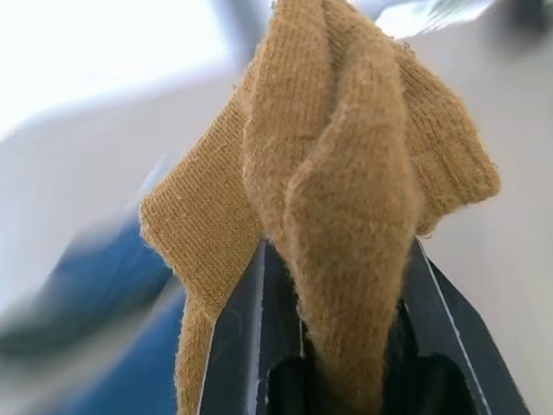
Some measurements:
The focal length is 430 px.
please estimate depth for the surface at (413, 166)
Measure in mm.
approx. 79 mm
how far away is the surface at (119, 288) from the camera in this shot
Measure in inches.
approx. 12.9 in
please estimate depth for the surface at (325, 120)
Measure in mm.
approx. 69 mm
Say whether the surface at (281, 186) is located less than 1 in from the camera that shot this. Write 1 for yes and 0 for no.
0
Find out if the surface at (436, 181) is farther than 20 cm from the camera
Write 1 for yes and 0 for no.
0
